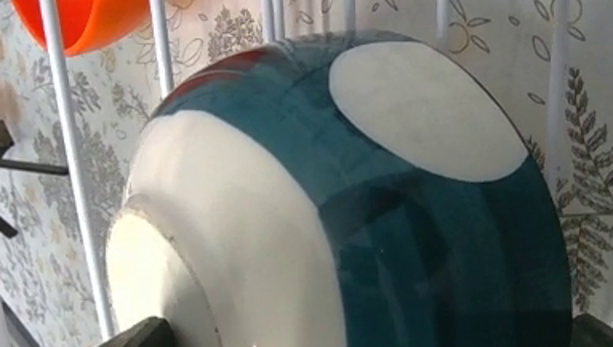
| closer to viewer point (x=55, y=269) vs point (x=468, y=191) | Point (x=468, y=191). |
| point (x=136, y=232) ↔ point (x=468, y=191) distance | 6.7 cm. |
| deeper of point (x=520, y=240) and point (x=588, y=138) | Point (x=588, y=138). |
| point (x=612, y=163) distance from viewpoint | 15.4 cm. |
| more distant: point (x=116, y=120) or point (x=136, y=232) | Point (x=116, y=120). |
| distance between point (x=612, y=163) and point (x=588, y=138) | 0.8 cm. |
